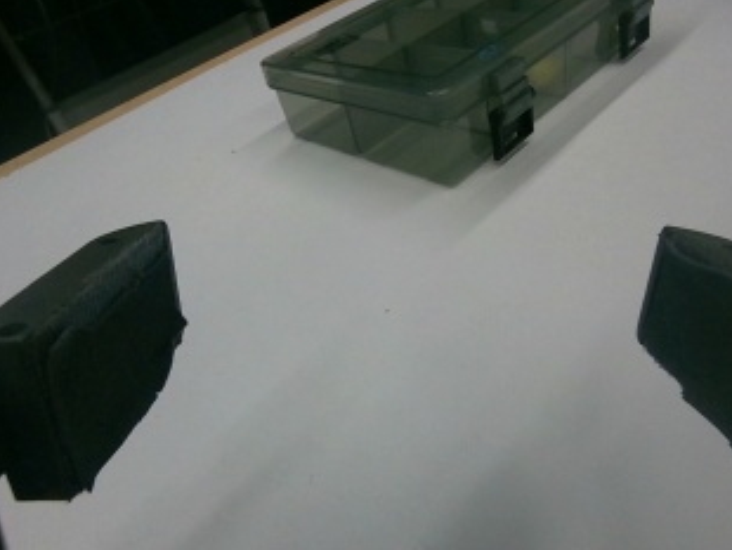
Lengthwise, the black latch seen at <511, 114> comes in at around 4.0 cm.
